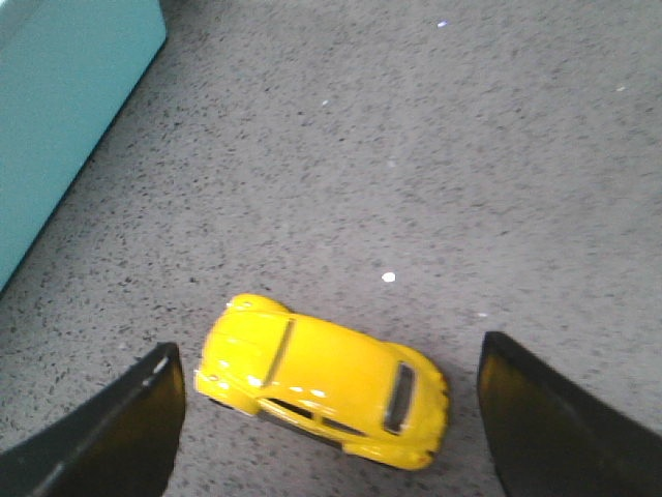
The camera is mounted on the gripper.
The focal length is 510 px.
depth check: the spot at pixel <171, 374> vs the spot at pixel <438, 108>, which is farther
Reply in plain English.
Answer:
Farther: the spot at pixel <438, 108>
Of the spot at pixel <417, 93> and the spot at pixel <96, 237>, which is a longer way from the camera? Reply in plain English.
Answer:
The spot at pixel <417, 93> lies farther out.
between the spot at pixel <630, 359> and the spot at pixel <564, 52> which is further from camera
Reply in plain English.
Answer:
The spot at pixel <564, 52> is the farther one.
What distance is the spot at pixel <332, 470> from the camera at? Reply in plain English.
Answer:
The camera is 211 mm from the spot at pixel <332, 470>.
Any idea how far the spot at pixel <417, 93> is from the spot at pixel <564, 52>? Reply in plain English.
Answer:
Approximately 99 mm.
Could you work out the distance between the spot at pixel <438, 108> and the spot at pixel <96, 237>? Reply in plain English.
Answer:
My estimate is 202 mm.
